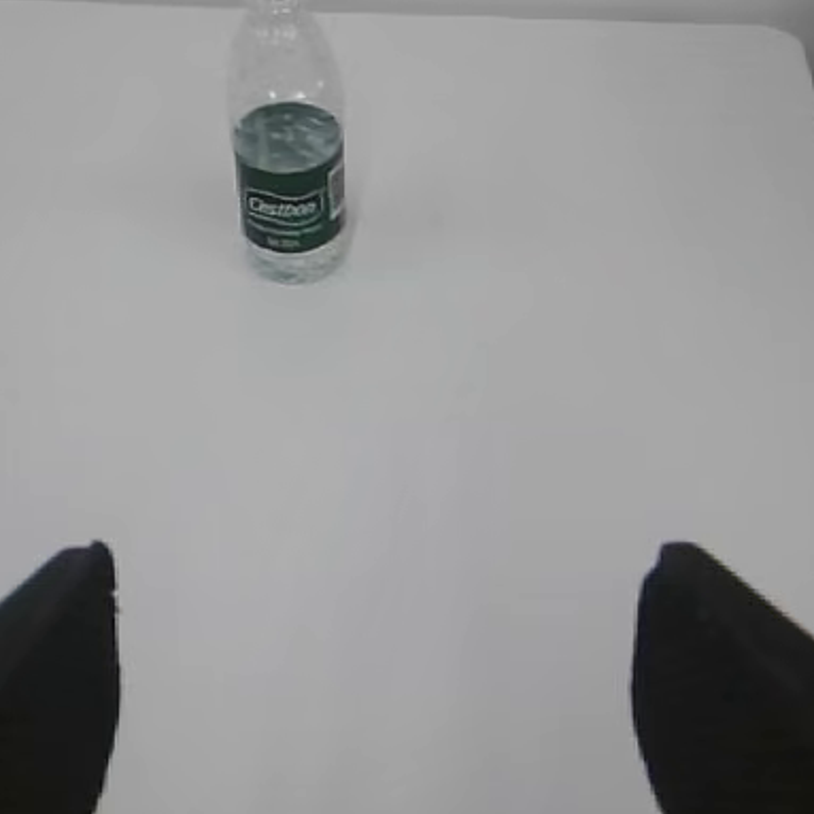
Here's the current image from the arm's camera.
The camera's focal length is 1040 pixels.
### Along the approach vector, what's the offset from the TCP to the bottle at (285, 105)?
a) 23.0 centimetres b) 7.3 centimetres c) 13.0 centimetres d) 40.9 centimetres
d

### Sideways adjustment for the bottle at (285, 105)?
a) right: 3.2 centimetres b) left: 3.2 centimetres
b

